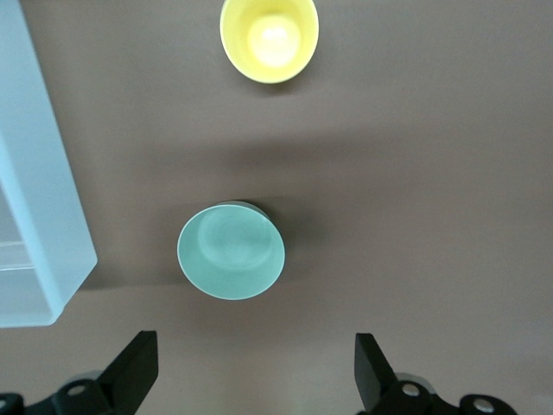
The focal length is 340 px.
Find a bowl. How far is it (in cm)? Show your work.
Pixel: (231, 250)
Opposite edges: (214, 206), (248, 299)
Size in pixels = √((248 - 214)² + (299 - 206)²) = 99 px
Real size ≈ 11.8 cm
Depth = focal length × real size / size in pixels = 340 × 11.8 / 99 = 40.5 cm
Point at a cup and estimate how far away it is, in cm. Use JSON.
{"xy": [269, 39], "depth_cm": 33.0}
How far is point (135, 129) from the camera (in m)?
0.37
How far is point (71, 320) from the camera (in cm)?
46.7
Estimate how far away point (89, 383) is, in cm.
10.7
